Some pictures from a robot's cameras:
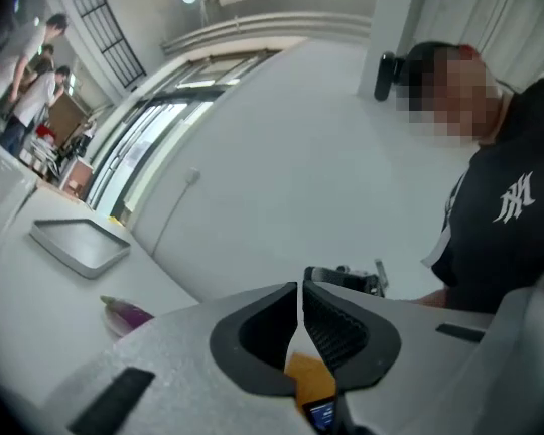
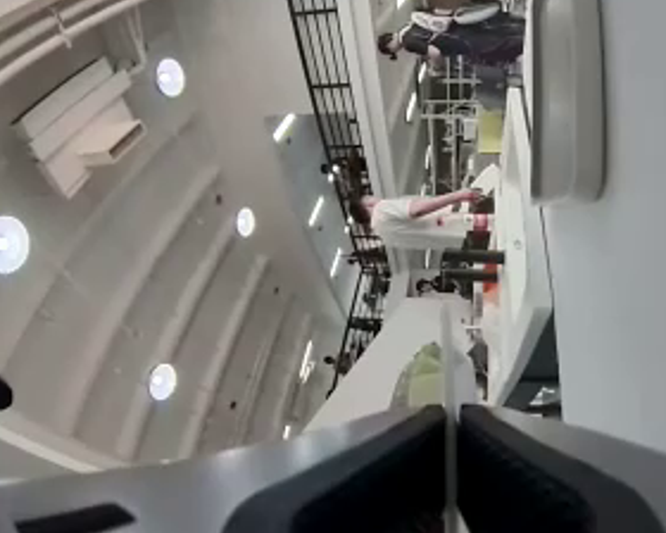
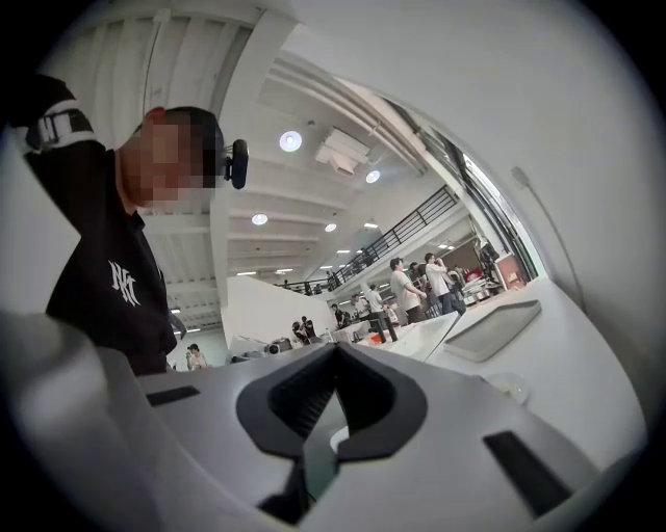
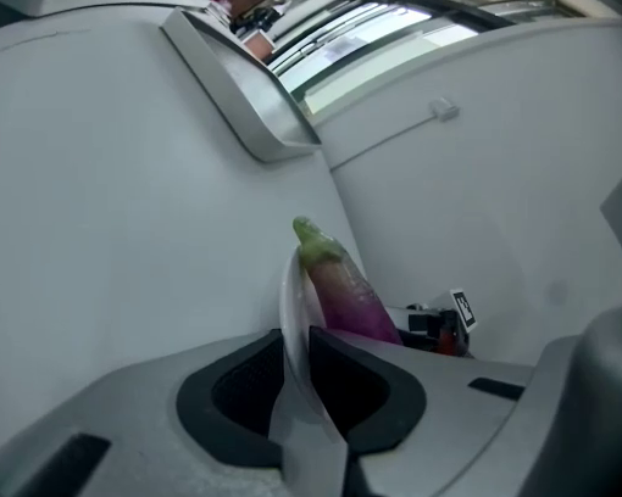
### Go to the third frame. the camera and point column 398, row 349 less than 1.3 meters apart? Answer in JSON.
{"estimate": true}

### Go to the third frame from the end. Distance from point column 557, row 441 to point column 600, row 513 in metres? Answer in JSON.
{"estimate_m": 0.028}

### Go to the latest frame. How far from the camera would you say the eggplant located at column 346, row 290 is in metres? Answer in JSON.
{"estimate_m": 0.121}

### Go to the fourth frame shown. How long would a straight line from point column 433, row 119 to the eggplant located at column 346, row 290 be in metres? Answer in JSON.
{"estimate_m": 0.736}

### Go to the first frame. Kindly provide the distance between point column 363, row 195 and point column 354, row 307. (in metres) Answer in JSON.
{"estimate_m": 0.692}

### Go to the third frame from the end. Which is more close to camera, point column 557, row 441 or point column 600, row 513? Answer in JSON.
{"estimate": "point column 600, row 513"}

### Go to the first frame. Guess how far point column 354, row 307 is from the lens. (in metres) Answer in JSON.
{"estimate_m": 0.067}

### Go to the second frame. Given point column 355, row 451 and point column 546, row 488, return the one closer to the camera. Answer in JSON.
{"estimate": "point column 546, row 488"}

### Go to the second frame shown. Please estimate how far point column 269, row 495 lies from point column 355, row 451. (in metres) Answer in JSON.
{"estimate_m": 0.024}

